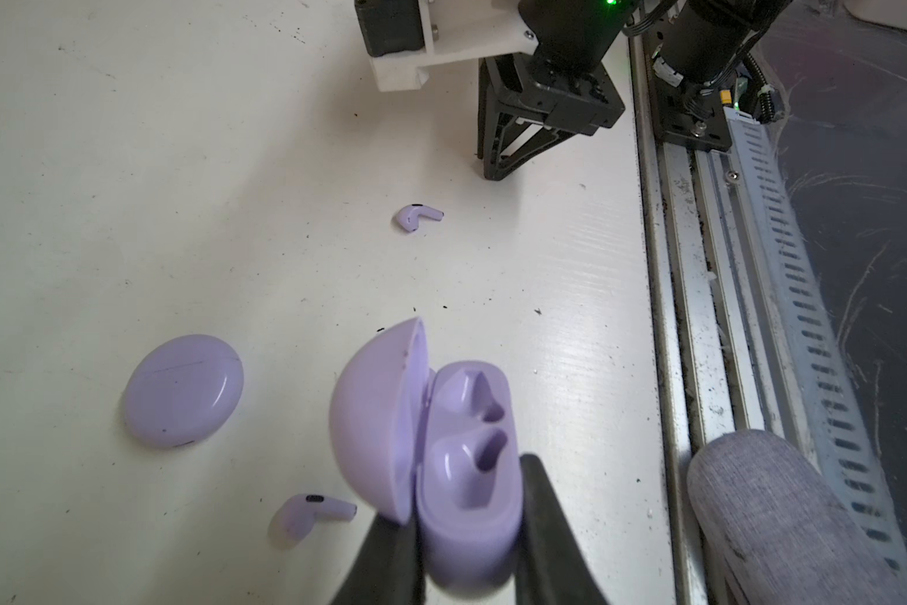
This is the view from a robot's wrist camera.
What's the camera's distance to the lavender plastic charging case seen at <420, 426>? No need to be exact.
I'd estimate 8 centimeters.
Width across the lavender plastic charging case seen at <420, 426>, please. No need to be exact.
Roughly 4 centimeters.
